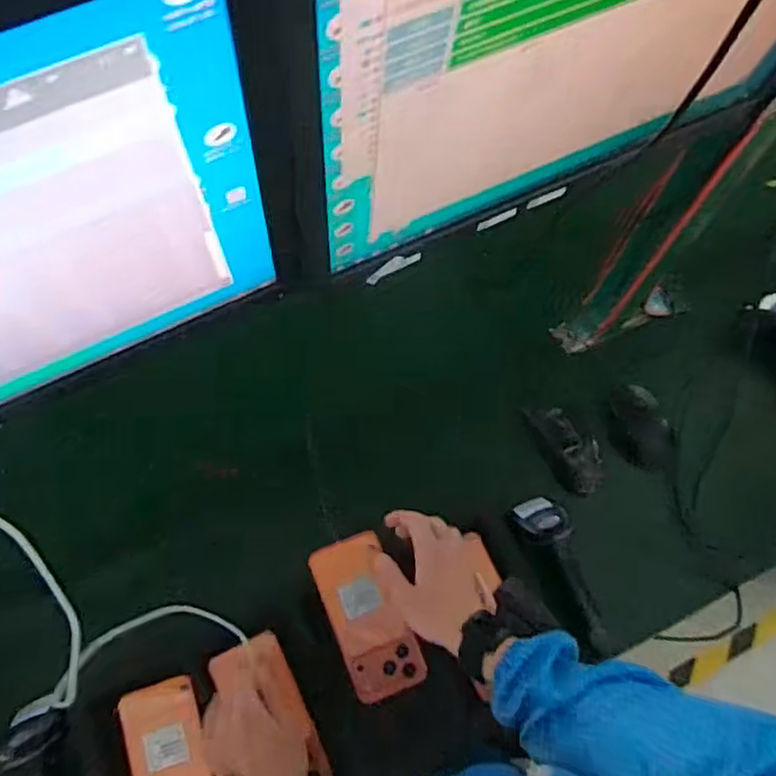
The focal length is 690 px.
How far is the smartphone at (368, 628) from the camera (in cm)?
70.9
